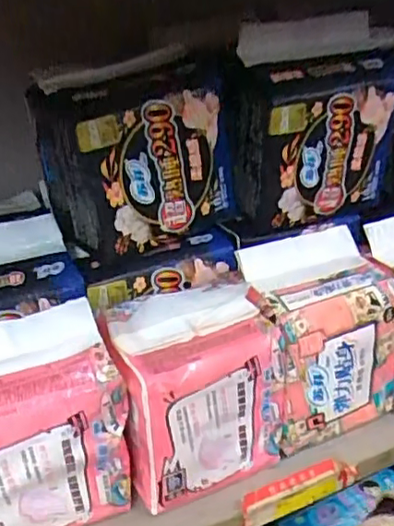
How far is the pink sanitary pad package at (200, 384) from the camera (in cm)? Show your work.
Opposite edges: (179, 291), (221, 488)
Real size ≈ 12.6 cm
Size in pixels = √((221 - 179)² + (488 - 291)²) = 201 px
Focal length ≈ 620 px
Distance from the camera = focal length · real size / size in pixels = 620 · 12.6 / 201 = 38.9 cm
